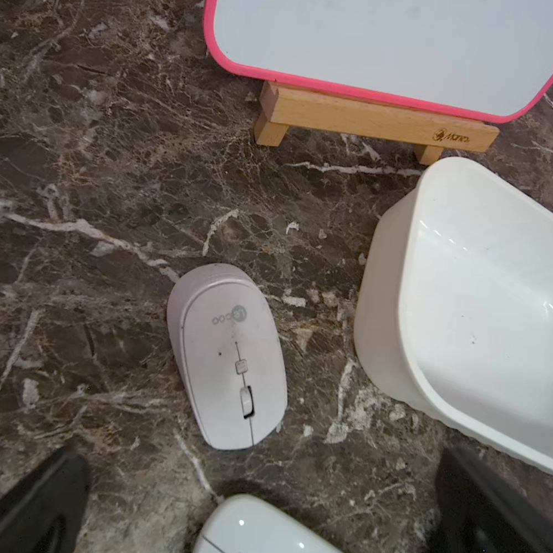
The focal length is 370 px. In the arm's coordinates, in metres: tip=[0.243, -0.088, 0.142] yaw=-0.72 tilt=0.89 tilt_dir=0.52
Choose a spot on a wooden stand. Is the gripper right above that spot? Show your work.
Wooden stand: pixel (291, 106)
Spot straight below the gripper: (176, 432)
Error right in the picture ≈ 0.045 m
Error up in the picture ≈ 0.173 m
Picture right, in the arm's axes = (cos(yaw), sin(yaw)) = (cos(-0.72), sin(-0.72)) = (0.752, -0.659)
Picture up, in the arm's axes = (-sin(yaw), cos(yaw)) = (0.659, 0.752)
Move = error right · picture right + error up · picture up = 0.045 · (0.752, -0.659) + 0.173 · (0.659, 0.752) = (0.148, 0.100) m
New position = tip + move = (0.243, -0.088) + (0.148, 0.100) = (0.391, 0.012) m
Distance to move = √(0.148² + 0.100²) = 0.179 m
Lined up (within 0.02 m)? 0.179 ≥ 0.02, so no
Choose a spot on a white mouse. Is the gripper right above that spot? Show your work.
White mouse: pixel (221, 320)
Spot straight below the gripper: (176, 432)
Error right in the picture ≈ 0.013 m
Error up in the picture ≈ 0.053 m
Picture right, in the arm's axes = (cos(yaw), sin(yaw)) = (cos(-0.72), sin(-0.72)) = (0.752, -0.659)
Picture up, in the arm's axes = (-sin(yaw), cos(yaw)) = (0.659, 0.752)
Move = error right · picture right + error up · picture up = 0.013 · (0.752, -0.659) + 0.053 · (0.659, 0.752) = (0.045, 0.031) m
New position = tip + move = (0.243, -0.088) + (0.045, 0.031) = (0.288, -0.057) m
Distance to move = √(0.045² + 0.031²) = 0.055 m
Lined up (within 0.02 m)? 0.055 ≥ 0.02, so no
